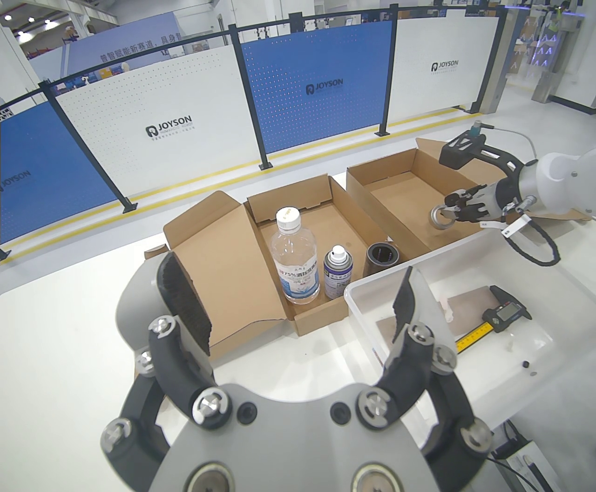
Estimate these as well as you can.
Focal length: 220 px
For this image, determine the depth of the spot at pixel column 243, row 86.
190 centimeters.
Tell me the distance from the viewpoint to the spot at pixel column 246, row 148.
228 centimeters.
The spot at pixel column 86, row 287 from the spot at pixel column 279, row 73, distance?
223 centimeters.
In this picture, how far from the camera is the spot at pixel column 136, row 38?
177 centimeters.
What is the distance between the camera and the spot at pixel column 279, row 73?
191 centimeters.
